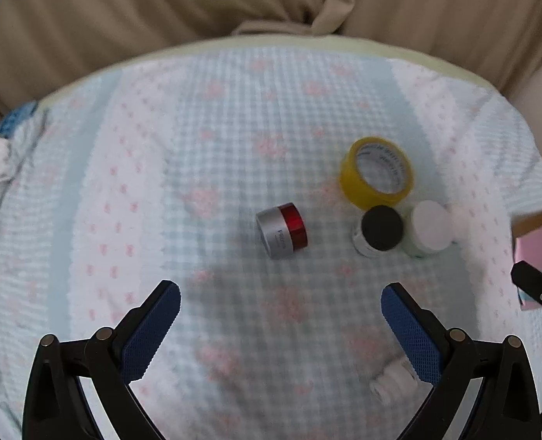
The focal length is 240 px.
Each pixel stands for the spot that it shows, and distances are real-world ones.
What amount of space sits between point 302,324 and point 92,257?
0.273 m

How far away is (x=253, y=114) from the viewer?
12.74 inches

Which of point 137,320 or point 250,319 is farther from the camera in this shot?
point 250,319

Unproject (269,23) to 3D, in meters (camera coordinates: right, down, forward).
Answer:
(-0.011, -0.483, 0.442)

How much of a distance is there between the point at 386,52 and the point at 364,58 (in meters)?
0.101

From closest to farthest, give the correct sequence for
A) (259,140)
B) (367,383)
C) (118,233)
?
1. (367,383)
2. (118,233)
3. (259,140)

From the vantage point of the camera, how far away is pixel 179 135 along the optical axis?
312mm

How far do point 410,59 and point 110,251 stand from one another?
0.699 meters

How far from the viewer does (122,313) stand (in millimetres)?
227

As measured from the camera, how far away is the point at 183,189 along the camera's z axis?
0.934 feet

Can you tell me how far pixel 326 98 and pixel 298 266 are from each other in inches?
10.45

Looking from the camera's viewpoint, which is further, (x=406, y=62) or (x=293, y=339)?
(x=406, y=62)

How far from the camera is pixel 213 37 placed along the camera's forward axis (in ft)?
1.663

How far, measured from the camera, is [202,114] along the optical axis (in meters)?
0.324

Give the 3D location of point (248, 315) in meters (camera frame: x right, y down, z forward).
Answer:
(-0.025, 0.101, 0.237)

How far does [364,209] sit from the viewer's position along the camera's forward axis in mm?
281

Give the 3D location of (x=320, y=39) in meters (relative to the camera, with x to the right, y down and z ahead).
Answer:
(0.107, -0.411, 0.421)

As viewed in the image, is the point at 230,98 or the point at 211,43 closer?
the point at 230,98

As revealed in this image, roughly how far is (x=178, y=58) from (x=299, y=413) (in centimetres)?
60.0

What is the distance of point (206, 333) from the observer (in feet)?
0.746

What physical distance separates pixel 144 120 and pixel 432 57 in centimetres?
73.0

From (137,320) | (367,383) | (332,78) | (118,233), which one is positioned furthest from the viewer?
(332,78)

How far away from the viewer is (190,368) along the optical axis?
0.692 feet
